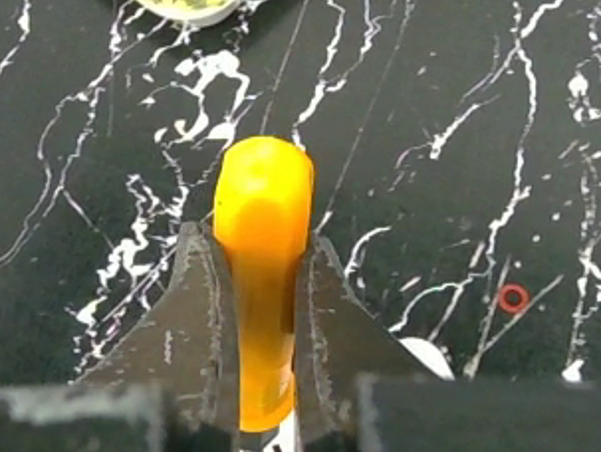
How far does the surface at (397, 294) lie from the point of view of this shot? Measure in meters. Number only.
0.260
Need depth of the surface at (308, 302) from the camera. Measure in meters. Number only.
0.110
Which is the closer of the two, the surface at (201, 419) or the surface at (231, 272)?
surface at (201, 419)
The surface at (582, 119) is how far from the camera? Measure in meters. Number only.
0.274
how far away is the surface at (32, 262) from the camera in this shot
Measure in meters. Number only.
0.279
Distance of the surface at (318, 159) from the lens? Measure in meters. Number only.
0.281
